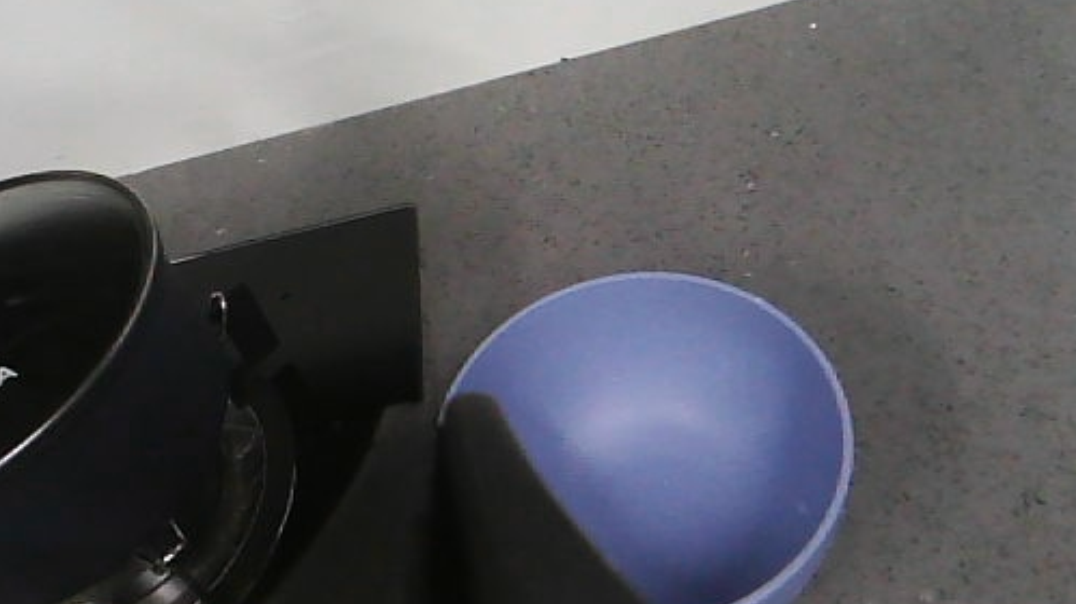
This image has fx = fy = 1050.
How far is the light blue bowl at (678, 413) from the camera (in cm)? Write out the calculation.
Physical size ≈ 14.6 cm
Opposite edges: (559, 292), (819, 566)
Size in the image = √((819 − 559)² + (566 − 292)²) = 378 px
Depth = focal length × physical size / size in the image = 1050 × 14.6 / 378 = 40.6 cm
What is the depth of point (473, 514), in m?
0.088
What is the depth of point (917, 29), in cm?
60.0
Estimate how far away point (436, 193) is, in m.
0.615
